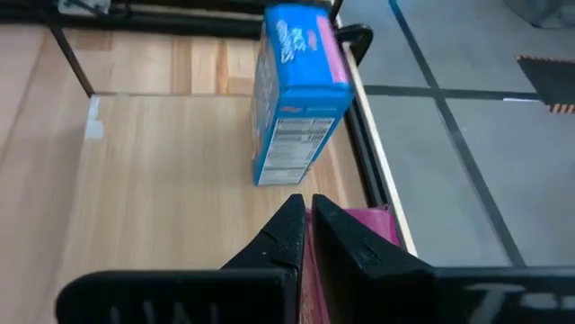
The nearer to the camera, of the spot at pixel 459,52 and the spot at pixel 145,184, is the spot at pixel 145,184.
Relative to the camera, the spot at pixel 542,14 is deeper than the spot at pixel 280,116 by 2.08 metres.
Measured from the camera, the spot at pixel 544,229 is 1.39 metres away.
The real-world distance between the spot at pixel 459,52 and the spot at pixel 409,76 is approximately 0.54 metres.
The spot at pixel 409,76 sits 1.71 metres from the camera.
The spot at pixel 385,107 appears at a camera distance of 1.55 metres.
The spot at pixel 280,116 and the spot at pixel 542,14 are 3.08 metres apart.
